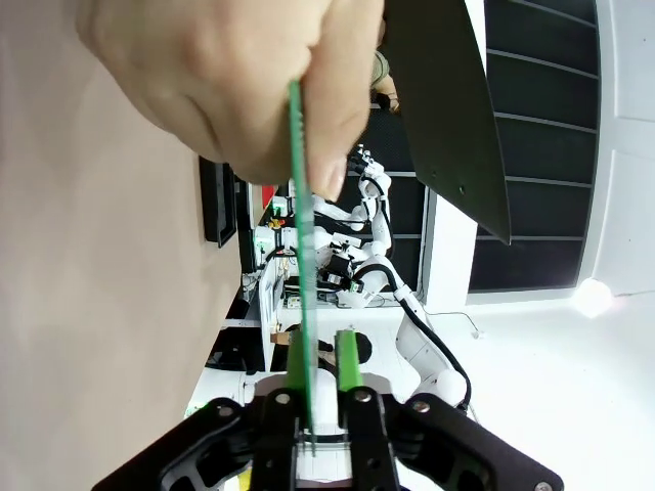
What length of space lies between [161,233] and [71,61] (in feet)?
0.86

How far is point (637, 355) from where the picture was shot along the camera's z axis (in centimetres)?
359.0

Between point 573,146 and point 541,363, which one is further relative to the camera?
point 573,146

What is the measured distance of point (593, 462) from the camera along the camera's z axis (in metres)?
2.40

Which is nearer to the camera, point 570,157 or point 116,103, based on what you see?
point 116,103

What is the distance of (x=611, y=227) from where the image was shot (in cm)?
442.8

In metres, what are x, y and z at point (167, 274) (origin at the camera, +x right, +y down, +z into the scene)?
(-0.217, 0.032, 0.473)

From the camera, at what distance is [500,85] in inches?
163.54

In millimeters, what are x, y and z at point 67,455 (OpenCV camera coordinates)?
(-209, 164, 212)

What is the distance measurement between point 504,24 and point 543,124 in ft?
4.92

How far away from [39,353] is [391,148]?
4.74 metres

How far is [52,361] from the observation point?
21.9 centimetres

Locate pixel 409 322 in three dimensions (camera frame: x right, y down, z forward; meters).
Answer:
(0.231, 0.199, 1.004)

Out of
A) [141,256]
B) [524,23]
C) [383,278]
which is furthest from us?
[524,23]

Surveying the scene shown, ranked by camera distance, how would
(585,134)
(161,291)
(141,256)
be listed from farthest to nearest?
(585,134)
(161,291)
(141,256)

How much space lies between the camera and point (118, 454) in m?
0.29

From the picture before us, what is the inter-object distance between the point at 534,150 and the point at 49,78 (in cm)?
547.6

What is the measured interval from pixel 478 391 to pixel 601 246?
330.2 cm

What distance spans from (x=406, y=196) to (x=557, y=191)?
238.4 centimetres

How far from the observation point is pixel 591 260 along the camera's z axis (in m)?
4.96

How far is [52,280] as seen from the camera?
229 millimetres

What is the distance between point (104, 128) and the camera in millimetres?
299

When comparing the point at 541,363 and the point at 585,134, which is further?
the point at 585,134
